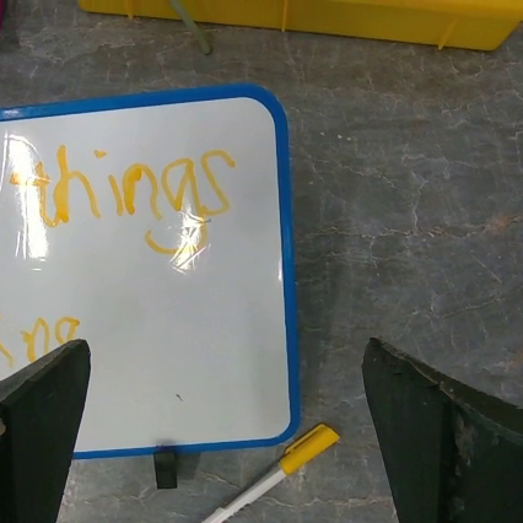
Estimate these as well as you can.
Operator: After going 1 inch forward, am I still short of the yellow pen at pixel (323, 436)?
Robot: Yes
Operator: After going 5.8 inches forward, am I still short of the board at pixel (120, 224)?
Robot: No
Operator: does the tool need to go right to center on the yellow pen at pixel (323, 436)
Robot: Yes
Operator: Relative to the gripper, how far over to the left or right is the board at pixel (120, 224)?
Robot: Left 5.3 centimetres
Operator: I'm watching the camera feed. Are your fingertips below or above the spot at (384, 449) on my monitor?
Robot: Above
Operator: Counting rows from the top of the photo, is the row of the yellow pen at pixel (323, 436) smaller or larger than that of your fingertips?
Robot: Larger
